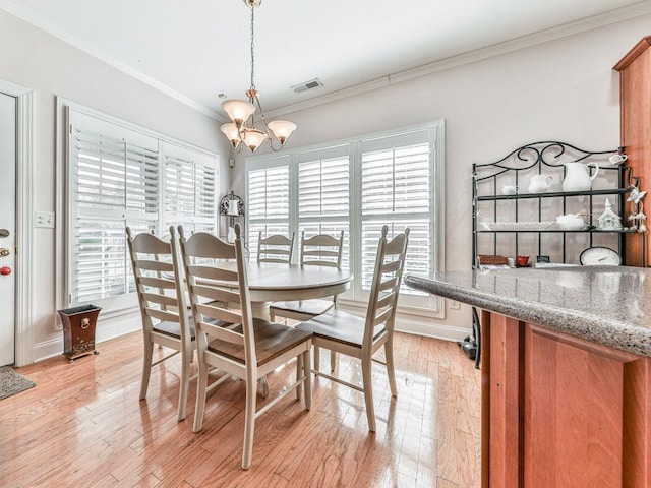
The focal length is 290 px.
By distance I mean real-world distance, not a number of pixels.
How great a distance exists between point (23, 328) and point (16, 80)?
1970 mm

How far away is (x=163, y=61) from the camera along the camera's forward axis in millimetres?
2867

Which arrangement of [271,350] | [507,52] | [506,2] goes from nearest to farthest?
[271,350]
[506,2]
[507,52]

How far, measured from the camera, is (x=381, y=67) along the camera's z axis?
3004 millimetres

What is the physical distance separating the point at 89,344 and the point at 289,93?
3300 mm

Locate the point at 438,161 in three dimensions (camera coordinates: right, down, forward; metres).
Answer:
(1.14, -0.84, 2.90)

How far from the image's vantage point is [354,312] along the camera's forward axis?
340 cm

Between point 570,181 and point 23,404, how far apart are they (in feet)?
13.5

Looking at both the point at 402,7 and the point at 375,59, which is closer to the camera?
the point at 402,7

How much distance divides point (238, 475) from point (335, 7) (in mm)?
3016

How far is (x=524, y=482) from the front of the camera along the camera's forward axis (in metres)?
0.60

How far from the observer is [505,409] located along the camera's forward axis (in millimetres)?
634

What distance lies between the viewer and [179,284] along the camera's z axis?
1.57 metres

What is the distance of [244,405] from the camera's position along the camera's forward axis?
5.94 ft

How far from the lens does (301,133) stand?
12.3 feet

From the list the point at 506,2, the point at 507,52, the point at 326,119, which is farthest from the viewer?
the point at 326,119

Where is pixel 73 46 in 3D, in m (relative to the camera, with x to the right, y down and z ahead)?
(-2.25, -1.77, 2.58)

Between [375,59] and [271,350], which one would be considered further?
[375,59]

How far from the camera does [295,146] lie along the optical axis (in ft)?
12.4

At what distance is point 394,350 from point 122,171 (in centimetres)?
324

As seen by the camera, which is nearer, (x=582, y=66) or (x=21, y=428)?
(x=21, y=428)

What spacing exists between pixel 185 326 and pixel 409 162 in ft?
8.41

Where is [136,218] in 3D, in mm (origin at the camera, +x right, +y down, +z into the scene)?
(-2012, -277, 3072)
